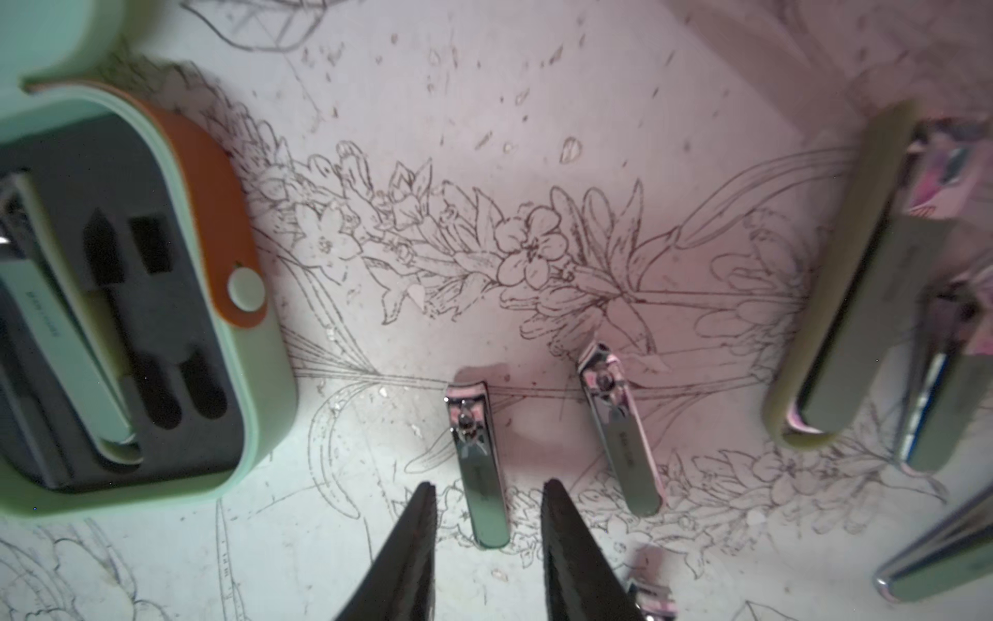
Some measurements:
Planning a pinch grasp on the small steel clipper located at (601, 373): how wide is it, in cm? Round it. 1 cm
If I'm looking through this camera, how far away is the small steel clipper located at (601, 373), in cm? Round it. 9 cm
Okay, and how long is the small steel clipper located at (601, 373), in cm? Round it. 6 cm
